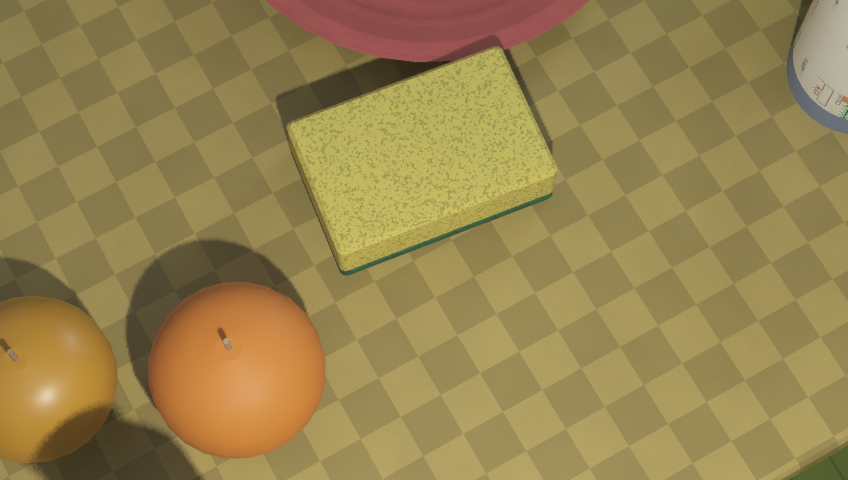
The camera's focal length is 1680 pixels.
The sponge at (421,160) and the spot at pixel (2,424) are 21.4 centimeters apart.
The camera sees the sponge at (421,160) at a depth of 74.8 centimeters.
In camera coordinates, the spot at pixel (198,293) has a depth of 70.6 centimeters.
